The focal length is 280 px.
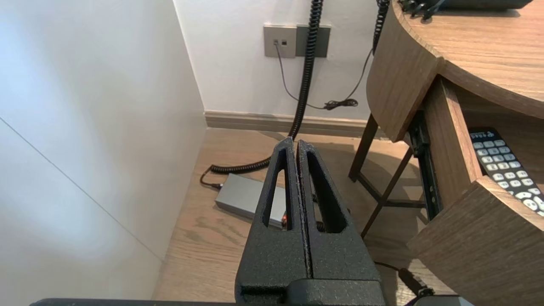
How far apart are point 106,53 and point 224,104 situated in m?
0.489

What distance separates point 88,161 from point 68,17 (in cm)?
21.1

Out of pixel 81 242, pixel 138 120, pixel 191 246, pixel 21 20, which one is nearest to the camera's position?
pixel 21 20

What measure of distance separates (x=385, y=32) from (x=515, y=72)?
16.7 cm

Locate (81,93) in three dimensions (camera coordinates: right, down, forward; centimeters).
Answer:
(-28.8, -9.6, 41.8)

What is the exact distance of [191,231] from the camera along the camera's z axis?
774mm

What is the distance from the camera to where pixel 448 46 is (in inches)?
12.92

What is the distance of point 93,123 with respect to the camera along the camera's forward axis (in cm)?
44.7

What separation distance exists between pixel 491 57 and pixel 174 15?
2.172ft

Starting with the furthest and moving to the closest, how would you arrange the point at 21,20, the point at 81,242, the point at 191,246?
the point at 191,246 → the point at 81,242 → the point at 21,20

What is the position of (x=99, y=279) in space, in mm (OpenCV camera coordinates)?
(-306, 219, 493)

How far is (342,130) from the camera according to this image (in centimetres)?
96.5

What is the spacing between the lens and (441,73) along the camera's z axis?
319mm

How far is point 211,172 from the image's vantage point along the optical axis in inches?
35.29

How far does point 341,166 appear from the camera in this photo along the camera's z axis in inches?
35.58

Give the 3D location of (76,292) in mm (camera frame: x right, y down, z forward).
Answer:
(-312, 217, 441)

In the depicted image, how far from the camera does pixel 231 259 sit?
2.385 ft

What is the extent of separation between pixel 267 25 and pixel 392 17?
0.391 meters

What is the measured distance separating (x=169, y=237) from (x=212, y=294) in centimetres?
19.6

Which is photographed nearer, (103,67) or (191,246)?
(103,67)

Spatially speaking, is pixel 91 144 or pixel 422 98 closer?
pixel 422 98

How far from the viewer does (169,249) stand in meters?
0.747
